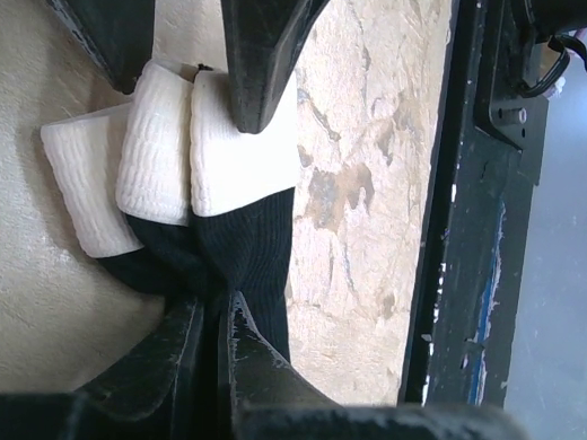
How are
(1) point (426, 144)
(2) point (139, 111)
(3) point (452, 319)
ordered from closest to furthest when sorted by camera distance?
(2) point (139, 111) < (1) point (426, 144) < (3) point (452, 319)

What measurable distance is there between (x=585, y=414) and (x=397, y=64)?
46.7 centimetres

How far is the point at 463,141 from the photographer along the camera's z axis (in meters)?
0.30

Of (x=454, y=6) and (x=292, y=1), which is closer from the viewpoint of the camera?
(x=292, y=1)

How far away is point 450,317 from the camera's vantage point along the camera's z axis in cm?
29.8

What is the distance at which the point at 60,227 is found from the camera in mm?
125

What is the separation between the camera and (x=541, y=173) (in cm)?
38.5

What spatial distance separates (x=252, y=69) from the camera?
0.305 feet

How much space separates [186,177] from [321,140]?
0.317 ft

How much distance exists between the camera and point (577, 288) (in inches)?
18.91

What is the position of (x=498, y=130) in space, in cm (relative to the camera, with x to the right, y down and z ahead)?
(12.3, -5.5, 31.0)

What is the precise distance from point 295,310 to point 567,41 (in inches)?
10.61

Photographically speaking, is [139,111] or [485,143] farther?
[485,143]

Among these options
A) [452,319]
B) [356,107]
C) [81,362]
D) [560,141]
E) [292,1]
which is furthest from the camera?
[560,141]

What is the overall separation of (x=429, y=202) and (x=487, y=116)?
0.221ft

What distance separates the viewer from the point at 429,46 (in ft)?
0.89

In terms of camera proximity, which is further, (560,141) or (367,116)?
(560,141)

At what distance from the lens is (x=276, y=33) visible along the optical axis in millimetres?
81

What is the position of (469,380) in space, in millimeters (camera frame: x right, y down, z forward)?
(109, 101, 318)

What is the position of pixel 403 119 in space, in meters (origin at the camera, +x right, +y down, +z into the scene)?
(0.055, -0.051, 0.253)

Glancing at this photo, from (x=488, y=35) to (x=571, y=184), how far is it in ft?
0.67

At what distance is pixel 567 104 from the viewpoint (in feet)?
1.40

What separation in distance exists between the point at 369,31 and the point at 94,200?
16.0 centimetres
